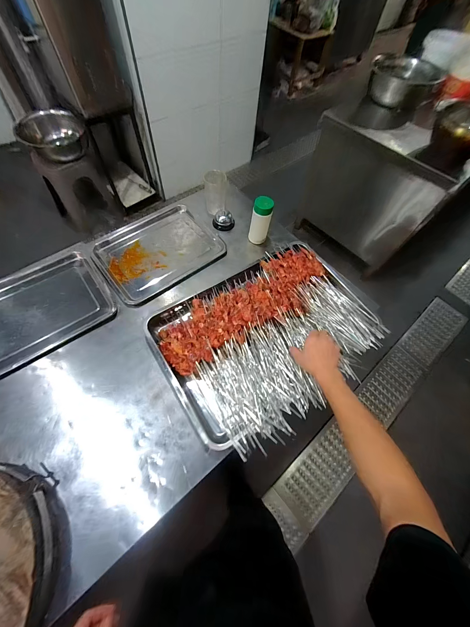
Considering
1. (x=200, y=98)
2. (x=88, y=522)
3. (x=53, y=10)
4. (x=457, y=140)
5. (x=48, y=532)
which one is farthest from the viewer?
(x=200, y=98)

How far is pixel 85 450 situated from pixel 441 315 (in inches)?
77.16

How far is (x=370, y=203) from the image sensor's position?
149.0 centimetres

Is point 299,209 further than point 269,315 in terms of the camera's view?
Yes

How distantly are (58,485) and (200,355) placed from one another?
0.397 m

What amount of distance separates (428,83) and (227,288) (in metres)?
1.571

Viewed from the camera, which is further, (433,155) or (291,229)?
(291,229)

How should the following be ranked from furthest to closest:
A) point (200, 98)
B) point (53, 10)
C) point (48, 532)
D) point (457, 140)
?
1. point (200, 98)
2. point (53, 10)
3. point (457, 140)
4. point (48, 532)

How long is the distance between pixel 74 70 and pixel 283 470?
2.283 m

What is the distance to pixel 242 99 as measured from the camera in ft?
5.797

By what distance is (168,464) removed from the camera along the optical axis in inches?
21.81

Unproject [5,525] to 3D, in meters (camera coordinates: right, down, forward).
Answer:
(-0.398, 0.368, 0.424)

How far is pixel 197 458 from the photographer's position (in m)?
0.563

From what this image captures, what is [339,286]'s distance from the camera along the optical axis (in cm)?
78.0

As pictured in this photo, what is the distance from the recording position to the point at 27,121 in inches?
56.80

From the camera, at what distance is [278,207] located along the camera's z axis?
1.923 metres

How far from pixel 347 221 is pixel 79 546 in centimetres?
195.0

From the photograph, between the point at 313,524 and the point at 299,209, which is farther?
the point at 299,209

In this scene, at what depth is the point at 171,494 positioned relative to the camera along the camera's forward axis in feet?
1.748

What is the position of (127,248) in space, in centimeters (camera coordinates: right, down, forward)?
(-36.1, -21.8, 81.7)

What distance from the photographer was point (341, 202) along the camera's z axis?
1637 millimetres

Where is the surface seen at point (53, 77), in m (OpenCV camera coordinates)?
(-1.041, -1.351, 1.399)

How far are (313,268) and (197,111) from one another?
166.3 centimetres
